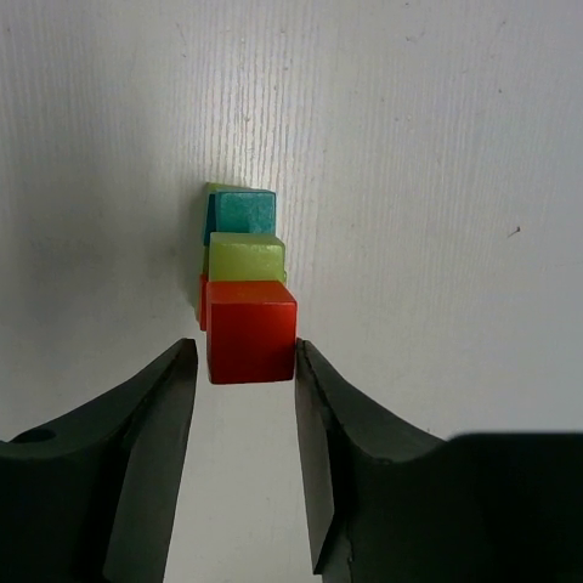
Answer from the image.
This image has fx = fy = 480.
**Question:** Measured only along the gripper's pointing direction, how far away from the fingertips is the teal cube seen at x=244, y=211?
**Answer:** about 7.5 centimetres

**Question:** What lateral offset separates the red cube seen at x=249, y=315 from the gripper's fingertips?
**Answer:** right 0.2 centimetres

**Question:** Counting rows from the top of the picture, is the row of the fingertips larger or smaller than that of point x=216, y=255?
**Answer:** larger

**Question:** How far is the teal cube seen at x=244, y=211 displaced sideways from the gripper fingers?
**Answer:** left 0.3 centimetres

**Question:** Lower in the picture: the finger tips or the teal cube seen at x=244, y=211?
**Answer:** the finger tips

